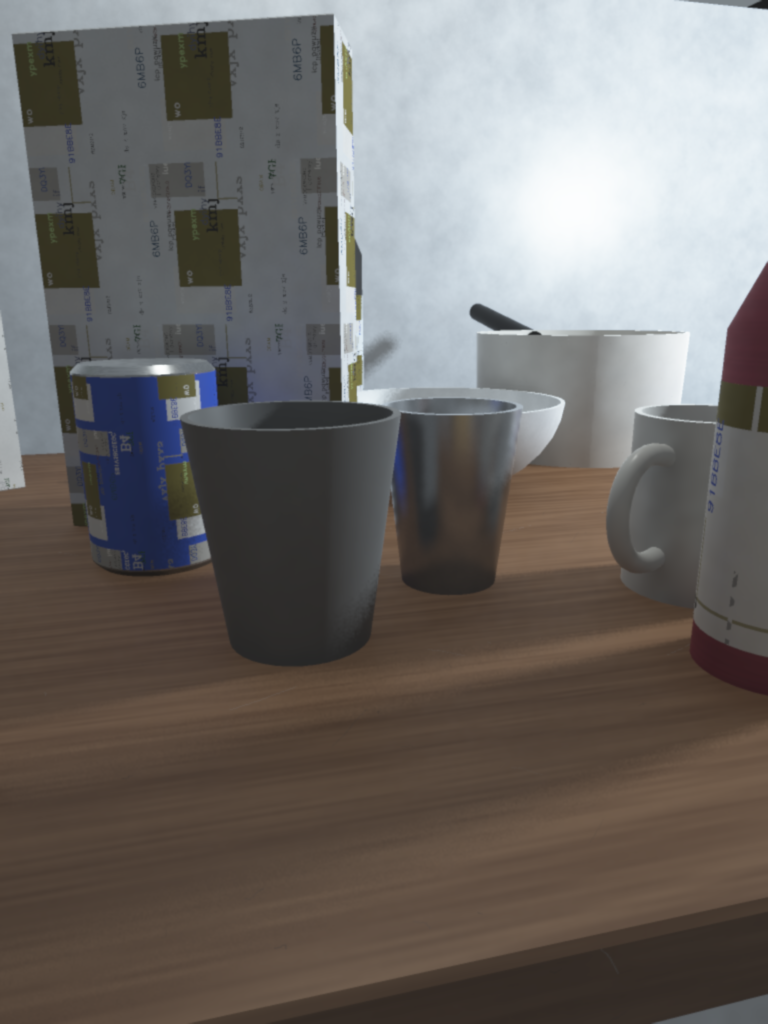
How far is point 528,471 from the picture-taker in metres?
0.63

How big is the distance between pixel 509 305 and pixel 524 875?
0.98m

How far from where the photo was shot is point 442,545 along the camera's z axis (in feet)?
1.14

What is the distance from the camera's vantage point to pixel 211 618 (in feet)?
1.08

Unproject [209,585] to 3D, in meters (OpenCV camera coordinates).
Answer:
(-0.090, 0.038, 0.371)

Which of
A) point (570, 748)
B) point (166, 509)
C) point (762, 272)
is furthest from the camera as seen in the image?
point (166, 509)

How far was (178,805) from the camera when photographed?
0.673 feet

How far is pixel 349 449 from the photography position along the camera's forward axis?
0.845ft

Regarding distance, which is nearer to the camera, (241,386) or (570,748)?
(570,748)

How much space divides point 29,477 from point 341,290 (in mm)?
359

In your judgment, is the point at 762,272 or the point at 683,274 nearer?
the point at 762,272

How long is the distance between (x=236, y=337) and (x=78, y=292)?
10.0cm

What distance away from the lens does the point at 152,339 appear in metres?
0.43

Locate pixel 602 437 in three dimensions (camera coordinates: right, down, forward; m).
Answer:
(0.192, -0.066, 0.634)

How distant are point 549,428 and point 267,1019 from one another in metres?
0.44

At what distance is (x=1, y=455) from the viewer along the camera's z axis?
0.57m

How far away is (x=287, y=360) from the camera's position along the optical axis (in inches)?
16.81
